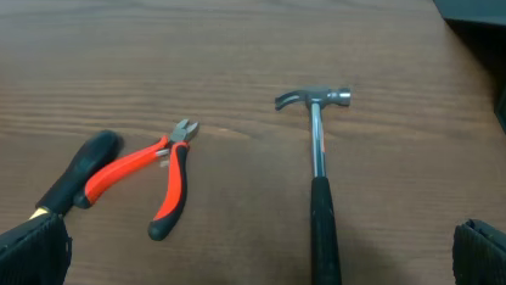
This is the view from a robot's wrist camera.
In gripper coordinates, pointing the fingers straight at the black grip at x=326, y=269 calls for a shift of 3.8 cm right and 11.8 cm down.
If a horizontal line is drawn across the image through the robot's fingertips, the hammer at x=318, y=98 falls above it.
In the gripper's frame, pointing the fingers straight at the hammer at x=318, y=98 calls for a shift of 4.8 cm right and 8.0 cm down.
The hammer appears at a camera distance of 34.7 cm.
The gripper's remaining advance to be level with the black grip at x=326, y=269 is 9.2 cm.
